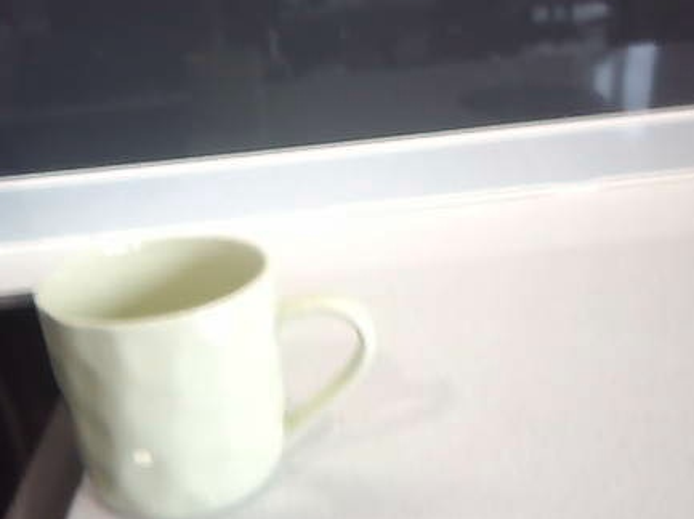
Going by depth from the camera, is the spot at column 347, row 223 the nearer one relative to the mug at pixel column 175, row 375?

nope

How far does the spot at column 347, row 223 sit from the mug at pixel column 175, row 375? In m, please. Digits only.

0.35

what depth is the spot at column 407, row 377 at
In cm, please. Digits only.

37

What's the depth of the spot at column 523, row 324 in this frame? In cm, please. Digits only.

41

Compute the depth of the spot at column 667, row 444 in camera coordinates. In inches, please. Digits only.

12

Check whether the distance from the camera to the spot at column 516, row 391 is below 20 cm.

nope

